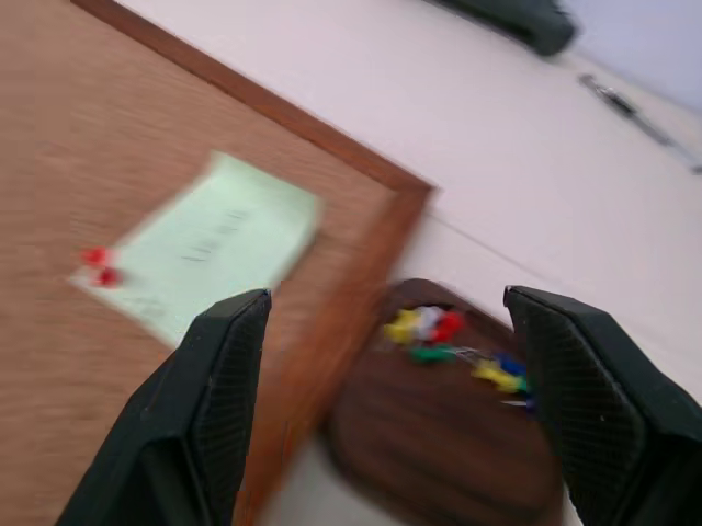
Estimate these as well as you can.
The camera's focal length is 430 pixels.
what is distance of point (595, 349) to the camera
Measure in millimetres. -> Approx. 70 mm
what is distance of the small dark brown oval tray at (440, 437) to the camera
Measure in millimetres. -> Approx. 155 mm
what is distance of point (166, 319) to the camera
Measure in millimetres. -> Approx. 142 mm
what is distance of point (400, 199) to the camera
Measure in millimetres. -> Approx. 220 mm
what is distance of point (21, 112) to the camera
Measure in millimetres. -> Approx. 173 mm
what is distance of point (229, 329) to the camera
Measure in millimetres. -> Approx. 77 mm
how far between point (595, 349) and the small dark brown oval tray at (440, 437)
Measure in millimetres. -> Approx. 98 mm
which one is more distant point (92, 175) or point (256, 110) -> Point (256, 110)
